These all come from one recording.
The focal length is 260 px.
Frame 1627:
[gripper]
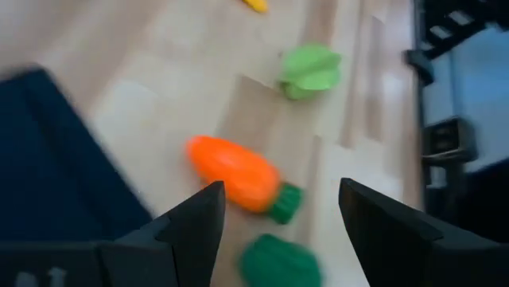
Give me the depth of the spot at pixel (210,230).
about 84 millimetres
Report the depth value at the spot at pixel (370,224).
about 81 millimetres
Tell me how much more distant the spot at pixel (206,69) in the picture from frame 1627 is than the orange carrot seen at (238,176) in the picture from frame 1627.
about 59 millimetres
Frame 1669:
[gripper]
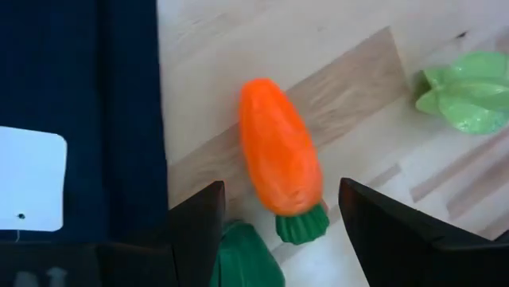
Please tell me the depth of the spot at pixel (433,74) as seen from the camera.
about 155 millimetres
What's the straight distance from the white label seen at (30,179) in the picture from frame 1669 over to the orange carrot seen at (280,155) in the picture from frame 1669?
about 117 millimetres
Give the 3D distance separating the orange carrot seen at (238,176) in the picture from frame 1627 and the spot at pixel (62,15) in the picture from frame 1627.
about 183 millimetres
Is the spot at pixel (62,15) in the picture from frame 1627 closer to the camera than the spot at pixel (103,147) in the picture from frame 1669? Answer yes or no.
no
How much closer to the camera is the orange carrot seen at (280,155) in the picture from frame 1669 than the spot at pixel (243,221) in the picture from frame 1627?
75 millimetres
